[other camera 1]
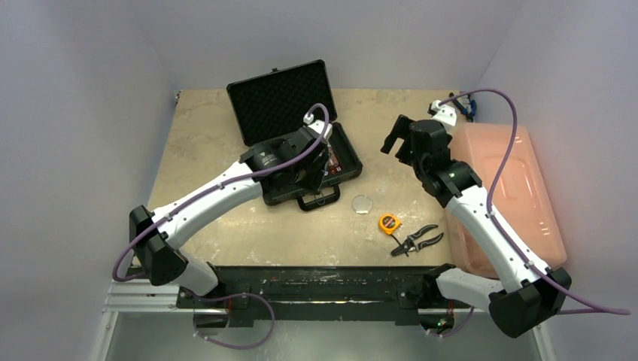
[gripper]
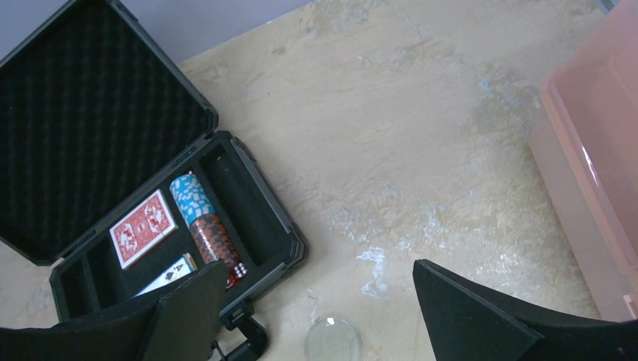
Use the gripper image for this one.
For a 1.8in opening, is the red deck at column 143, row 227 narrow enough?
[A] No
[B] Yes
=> [A]
